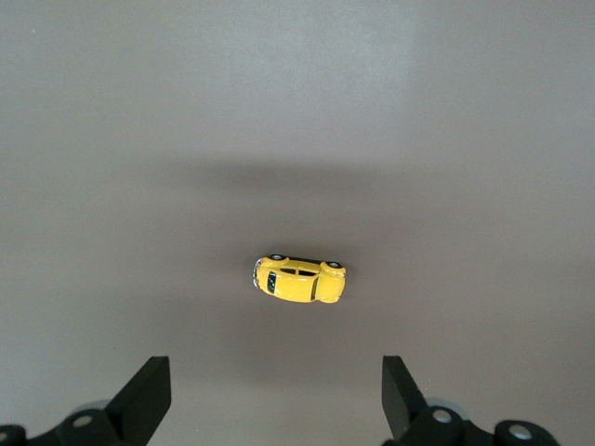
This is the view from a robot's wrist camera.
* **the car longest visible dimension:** 109 millimetres.
